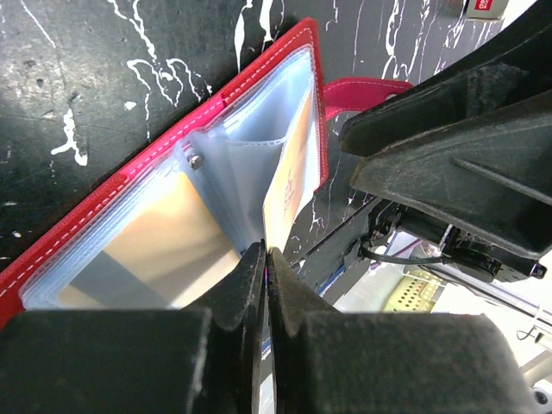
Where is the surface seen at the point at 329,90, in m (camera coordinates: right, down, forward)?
(0.031, -0.060, 0.172)

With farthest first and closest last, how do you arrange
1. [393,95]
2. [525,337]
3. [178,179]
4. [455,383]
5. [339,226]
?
[525,337], [339,226], [393,95], [178,179], [455,383]

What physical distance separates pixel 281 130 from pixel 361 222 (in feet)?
0.757

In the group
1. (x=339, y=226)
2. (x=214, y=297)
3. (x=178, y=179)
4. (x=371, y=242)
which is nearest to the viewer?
(x=214, y=297)

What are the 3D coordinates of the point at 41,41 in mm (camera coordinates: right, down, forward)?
(-53, -39, 77)

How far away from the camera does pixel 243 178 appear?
0.445 feet

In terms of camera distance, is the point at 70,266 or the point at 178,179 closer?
the point at 70,266

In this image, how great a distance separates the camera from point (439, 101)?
0.141 m

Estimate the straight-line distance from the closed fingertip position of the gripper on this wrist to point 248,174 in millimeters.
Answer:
36

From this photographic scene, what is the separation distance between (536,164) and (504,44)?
53mm

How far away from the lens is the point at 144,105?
0.104 meters

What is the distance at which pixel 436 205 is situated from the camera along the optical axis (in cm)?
13.1

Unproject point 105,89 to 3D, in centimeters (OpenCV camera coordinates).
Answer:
(-4.5, -3.3, 9.3)

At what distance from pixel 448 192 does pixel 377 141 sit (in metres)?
0.039

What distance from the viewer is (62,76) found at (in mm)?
83

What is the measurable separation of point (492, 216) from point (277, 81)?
102mm

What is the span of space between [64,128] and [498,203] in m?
0.152

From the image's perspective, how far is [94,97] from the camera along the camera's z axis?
0.299 feet

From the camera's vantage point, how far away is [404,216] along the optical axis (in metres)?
0.417

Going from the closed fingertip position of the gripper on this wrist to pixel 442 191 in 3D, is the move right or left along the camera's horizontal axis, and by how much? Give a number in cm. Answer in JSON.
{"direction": "right", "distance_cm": 6.7}

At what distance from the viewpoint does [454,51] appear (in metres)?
0.341

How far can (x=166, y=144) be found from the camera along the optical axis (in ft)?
0.368

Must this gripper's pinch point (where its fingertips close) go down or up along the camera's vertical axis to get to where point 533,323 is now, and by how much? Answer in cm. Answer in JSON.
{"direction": "down", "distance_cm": 19.9}

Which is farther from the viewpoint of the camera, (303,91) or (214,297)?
(303,91)

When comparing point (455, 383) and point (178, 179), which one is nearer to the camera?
point (455, 383)

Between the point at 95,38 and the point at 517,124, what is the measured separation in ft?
0.423

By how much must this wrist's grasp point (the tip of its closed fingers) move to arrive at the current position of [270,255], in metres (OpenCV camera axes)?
(0.002, -0.001, -0.022)
